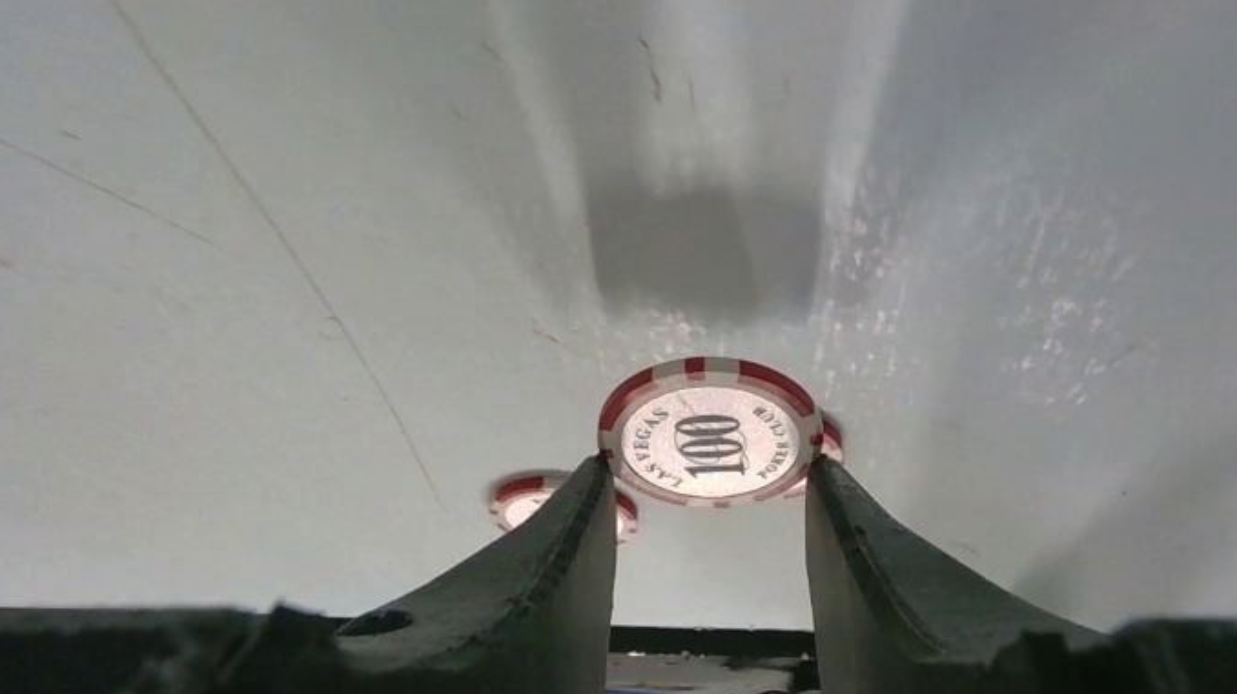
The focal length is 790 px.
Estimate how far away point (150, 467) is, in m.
0.200
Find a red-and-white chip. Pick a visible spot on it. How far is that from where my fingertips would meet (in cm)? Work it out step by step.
Where the fingertips would meet: pixel (711, 470), depth ≈ 14.9 cm
Red-and-white chip: pixel (711, 419), depth ≈ 13.3 cm
Ahead = object depth − fingertip depth = 13.3 − 14.9 = -1.6 cm
Right of the fingertips ≈ 0.0 cm
Down from the fingertips ≈ -1.1 cm
Total distance = √(ahead² + right² + down²) = √((-1.6)² + 0.0² + (-1.1)²) = 1.9 cm
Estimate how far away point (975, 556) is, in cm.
23.3
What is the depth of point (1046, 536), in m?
0.220
